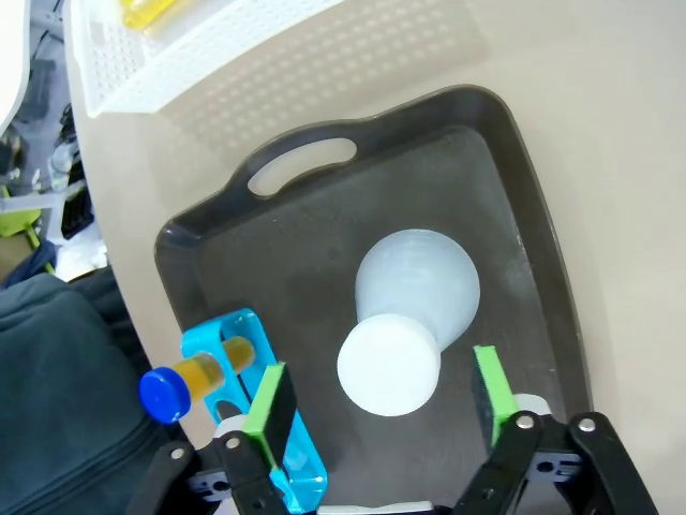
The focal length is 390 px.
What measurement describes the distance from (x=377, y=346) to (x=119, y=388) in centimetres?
35.8

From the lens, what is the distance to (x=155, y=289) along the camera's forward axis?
337 millimetres

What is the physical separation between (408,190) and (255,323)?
0.154m

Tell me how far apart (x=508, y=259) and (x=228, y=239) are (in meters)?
0.213

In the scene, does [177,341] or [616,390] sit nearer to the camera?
[616,390]

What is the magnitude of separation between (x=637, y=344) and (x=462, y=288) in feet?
0.515

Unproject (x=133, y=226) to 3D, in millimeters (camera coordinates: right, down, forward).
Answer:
(-203, -35, 333)

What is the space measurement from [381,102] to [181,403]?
0.237m

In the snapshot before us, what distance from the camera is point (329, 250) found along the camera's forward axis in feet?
0.927

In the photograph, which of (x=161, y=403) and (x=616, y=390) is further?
(x=616, y=390)

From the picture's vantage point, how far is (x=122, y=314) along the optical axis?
0.413 m

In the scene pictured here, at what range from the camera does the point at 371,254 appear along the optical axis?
0.260 meters

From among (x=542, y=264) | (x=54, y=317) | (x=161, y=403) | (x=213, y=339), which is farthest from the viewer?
(x=54, y=317)

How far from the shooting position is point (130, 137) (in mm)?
319

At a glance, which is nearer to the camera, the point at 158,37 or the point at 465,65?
the point at 465,65

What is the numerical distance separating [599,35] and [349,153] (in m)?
0.212

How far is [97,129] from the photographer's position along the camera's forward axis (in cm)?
33.1

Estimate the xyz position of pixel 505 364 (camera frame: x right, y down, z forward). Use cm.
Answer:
(11.6, 7.3, 26.1)

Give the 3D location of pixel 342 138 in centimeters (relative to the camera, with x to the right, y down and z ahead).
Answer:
(-0.2, -8.7, 26.3)

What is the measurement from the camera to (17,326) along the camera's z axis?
290 mm

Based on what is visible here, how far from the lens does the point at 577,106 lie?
0.222 m

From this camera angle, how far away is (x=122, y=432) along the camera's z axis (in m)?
0.341

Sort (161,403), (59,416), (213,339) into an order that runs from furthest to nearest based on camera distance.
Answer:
(59,416)
(213,339)
(161,403)
